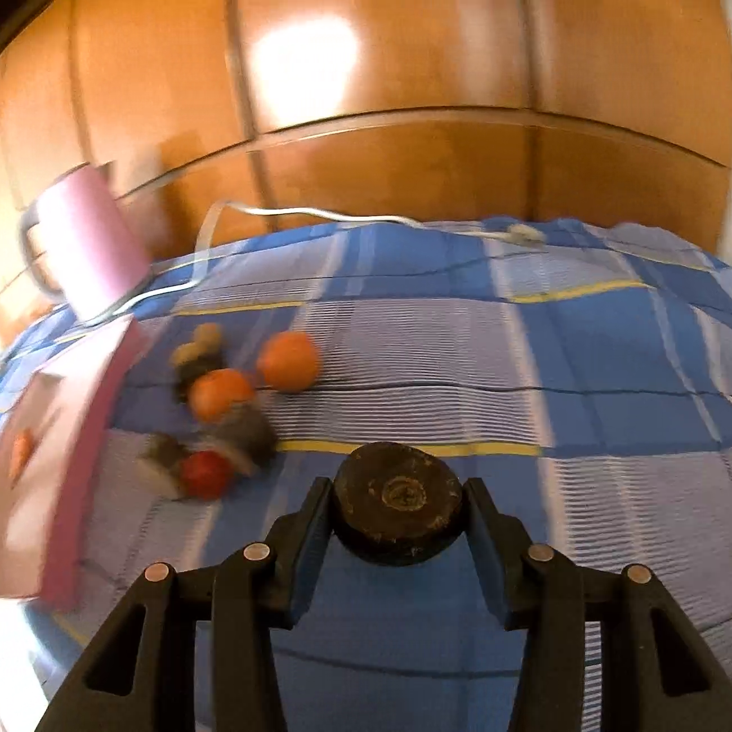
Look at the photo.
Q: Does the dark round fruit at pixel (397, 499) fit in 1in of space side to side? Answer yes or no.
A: No.
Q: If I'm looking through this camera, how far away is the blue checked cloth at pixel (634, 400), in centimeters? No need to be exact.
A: Its depth is about 18cm.
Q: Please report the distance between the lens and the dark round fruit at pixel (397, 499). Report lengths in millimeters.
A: Close to 104mm.
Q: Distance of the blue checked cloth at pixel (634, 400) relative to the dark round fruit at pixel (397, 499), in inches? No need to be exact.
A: Just about 7in.
